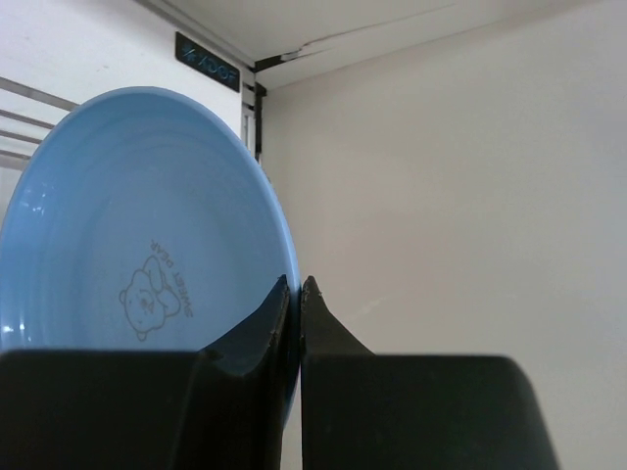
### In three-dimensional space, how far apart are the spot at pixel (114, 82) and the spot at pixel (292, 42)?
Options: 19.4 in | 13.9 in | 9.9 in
9.9 in

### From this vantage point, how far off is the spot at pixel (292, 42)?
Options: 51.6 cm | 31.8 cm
51.6 cm

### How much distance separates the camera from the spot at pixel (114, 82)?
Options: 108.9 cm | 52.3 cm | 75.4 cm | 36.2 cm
36.2 cm

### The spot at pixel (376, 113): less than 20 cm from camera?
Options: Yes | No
No

